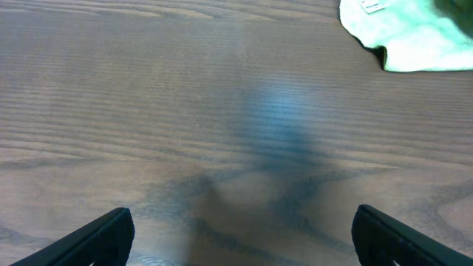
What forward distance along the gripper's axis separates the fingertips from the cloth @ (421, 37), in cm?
About 21.9 cm
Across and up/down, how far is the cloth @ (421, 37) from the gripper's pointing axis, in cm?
Right by 20.8 cm, up by 5.2 cm
